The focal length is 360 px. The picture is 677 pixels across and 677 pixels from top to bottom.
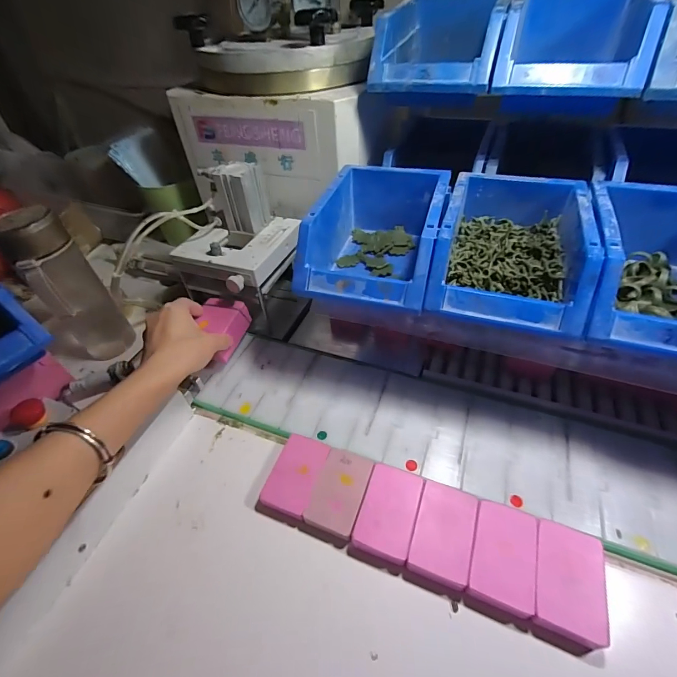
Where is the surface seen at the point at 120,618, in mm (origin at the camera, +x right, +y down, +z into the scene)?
(-175, 225, 286)

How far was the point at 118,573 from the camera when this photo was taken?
307 mm

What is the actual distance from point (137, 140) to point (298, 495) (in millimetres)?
606

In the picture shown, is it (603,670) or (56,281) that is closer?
(603,670)

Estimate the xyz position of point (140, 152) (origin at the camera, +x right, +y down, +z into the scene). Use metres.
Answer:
(-0.325, -0.307, 0.585)

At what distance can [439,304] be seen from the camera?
306mm

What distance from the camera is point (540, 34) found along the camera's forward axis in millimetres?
421

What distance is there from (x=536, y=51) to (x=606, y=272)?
1.130ft

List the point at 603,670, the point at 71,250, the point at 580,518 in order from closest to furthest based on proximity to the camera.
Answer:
the point at 603,670 < the point at 580,518 < the point at 71,250

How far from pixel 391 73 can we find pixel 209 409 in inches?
16.22

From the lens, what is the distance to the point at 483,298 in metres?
0.299

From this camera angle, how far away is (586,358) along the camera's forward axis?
11.92 inches

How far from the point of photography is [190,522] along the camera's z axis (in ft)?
1.084

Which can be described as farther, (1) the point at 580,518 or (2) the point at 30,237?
(2) the point at 30,237

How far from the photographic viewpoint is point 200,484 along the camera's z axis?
0.354m

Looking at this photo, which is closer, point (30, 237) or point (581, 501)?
point (581, 501)

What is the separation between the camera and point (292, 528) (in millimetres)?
322

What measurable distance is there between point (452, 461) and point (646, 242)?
29.3cm

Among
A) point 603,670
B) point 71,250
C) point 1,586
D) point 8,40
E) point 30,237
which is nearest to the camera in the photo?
point 1,586

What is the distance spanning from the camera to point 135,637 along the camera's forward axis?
10.93 inches

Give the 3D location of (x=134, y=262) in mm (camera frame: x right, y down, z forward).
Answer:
(-344, -129, 601)

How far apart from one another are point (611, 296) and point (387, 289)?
170mm

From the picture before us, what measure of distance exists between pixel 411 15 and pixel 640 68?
0.825 ft
